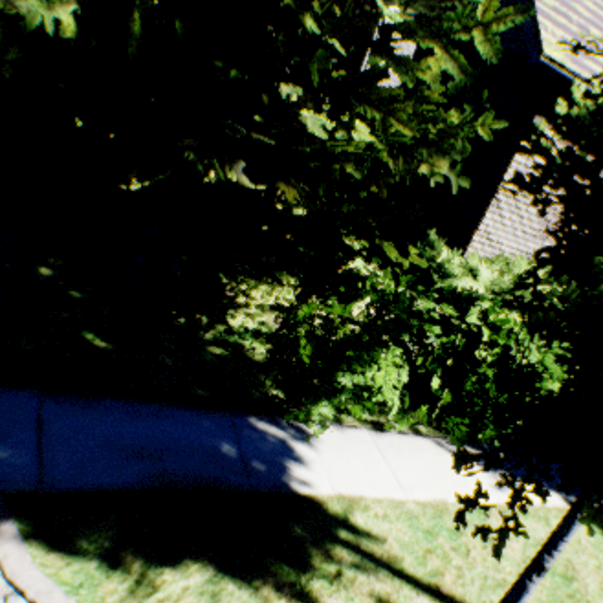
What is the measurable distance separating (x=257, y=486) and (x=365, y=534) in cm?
106

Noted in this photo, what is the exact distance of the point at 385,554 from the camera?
491 centimetres

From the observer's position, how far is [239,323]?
7.83m

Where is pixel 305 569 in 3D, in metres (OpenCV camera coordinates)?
(0.05, 2.12, 4.47)

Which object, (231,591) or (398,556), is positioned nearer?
(231,591)

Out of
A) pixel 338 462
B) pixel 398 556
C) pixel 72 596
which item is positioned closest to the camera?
pixel 72 596

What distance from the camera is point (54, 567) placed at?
3.83 meters

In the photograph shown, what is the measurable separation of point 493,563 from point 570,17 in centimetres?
913

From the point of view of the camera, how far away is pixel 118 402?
5629mm

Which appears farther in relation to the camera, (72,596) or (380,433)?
(380,433)

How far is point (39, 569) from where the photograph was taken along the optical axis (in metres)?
3.79

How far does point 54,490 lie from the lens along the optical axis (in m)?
4.41

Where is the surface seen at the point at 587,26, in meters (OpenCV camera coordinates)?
(5.04, -4.74, 10.16)

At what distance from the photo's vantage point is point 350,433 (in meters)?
6.53

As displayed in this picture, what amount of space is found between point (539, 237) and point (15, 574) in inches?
393

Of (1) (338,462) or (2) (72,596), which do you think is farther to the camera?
(1) (338,462)

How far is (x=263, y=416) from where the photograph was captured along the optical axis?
20.4ft

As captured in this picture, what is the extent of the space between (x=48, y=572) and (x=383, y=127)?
4216mm

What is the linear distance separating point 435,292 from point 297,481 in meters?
5.54

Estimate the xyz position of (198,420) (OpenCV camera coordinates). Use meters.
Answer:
(-0.96, 1.19, 5.78)

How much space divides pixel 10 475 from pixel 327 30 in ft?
13.4

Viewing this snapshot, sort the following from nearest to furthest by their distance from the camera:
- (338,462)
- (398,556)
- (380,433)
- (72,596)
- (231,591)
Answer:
(72,596) → (231,591) → (398,556) → (338,462) → (380,433)

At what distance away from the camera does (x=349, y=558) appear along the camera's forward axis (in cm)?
472
